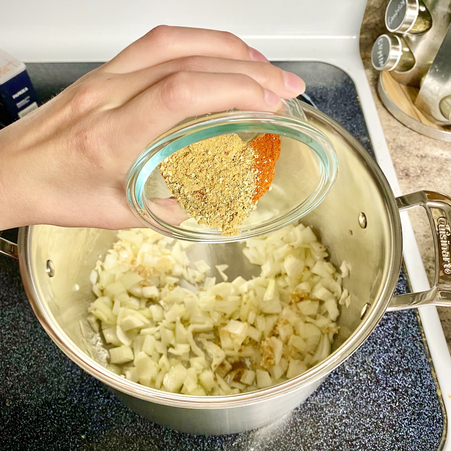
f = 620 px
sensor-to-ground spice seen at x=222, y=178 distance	14.5 inches
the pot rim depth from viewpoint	13.9 inches
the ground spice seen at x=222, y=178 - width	2.4 inches
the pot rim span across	8.0 inches
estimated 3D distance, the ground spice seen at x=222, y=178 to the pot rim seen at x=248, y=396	5.0 inches
